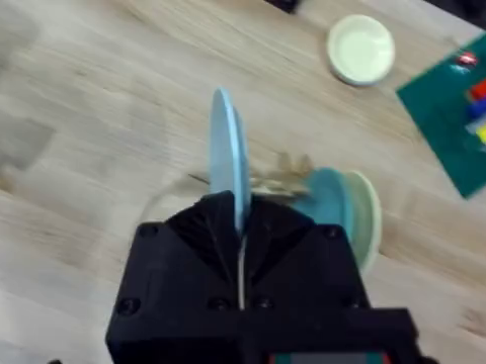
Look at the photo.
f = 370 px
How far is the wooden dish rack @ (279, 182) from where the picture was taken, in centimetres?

41.5 cm

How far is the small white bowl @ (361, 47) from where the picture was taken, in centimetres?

43.3 cm

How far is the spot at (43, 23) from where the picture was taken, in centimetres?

39.7 cm

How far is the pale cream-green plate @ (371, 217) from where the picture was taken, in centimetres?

31.7 cm

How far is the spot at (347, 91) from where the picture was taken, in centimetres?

44.3 cm

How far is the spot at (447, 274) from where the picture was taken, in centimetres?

45.0 cm

